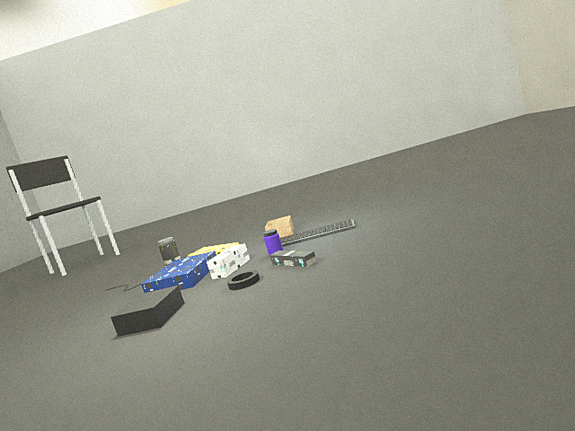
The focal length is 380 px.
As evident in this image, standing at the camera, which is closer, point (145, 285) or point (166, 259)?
point (145, 285)

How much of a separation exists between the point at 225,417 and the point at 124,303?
3.239 feet

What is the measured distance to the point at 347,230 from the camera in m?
1.571

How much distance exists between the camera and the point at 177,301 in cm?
119.8

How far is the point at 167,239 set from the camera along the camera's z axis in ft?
5.756

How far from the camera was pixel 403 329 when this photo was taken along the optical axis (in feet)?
2.312

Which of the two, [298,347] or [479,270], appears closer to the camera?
[298,347]

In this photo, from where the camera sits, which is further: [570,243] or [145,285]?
[145,285]

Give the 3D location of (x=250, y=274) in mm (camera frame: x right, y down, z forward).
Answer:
(-128, 201, 1293)

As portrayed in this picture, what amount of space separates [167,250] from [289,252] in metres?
0.697

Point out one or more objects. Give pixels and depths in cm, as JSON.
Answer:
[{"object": "keyboard", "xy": [317, 233], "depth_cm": 161.5}, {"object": "box", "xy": [147, 311], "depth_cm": 107.6}, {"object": "bin", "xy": [282, 227], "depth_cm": 177.0}]

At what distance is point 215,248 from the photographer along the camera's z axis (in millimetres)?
1771

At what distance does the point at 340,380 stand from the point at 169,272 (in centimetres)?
102.9

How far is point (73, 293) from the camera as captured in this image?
6.311ft

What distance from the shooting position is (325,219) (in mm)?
1919

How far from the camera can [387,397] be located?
54.3 cm

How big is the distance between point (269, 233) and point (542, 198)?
0.945 m

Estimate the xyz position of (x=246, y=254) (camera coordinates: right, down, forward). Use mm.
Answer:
(-167, 160, 1543)
